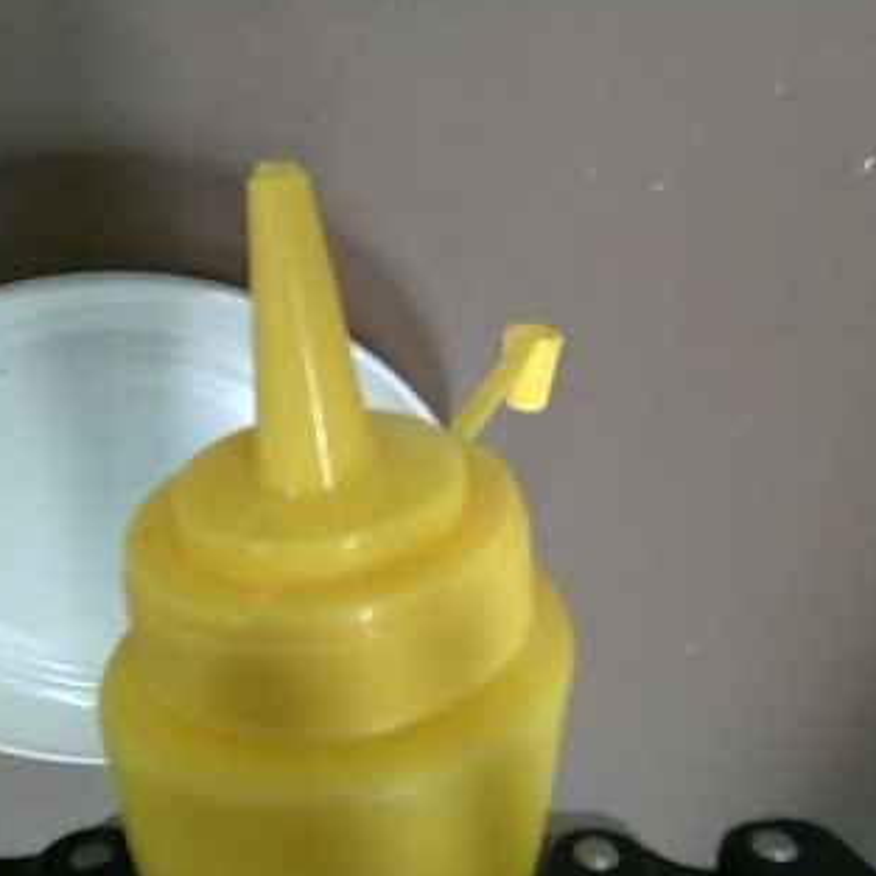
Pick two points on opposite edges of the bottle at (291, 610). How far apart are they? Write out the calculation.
True span ~ 4.2 cm
Endpoints: (123, 582), (572, 659)
Span in pixels = sqrt((572 - 123)**2 + (659 - 582)**2) = 456 px
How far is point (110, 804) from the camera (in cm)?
43.0
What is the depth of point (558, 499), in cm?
37.6
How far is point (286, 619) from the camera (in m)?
0.087
